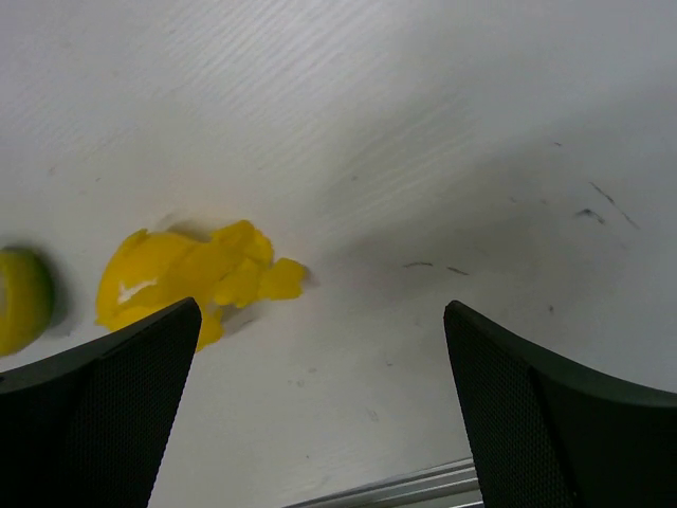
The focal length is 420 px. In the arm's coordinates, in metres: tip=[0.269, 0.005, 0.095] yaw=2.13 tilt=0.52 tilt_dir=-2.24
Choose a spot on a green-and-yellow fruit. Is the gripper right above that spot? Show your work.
Green-and-yellow fruit: pixel (26, 288)
Where the gripper would land: (357, 232)
Error right in the image ≈ -0.201 m
Error up in the image ≈ -0.042 m
Image right, in the arm's axes = (cos(yaw), sin(yaw)) = (cos(2.13), sin(2.13)) = (-0.531, 0.848)
Image up, in the arm's axes = (-sin(yaw), cos(yaw)) = (-0.848, -0.531)
Move = error right × image right + error up × image up = -0.201 × (-0.531, 0.848) + (-0.042) × (-0.848, -0.531) = (0.142, -0.148) m
New position = tip + move = (0.269, 0.005) + (0.142, -0.148) = (0.411, -0.143) m
Length of the move = √(0.142² + (-0.148)²) = 0.205 m
Lined up (within 0.02 m)? 0.205 ≥ 0.02, so no
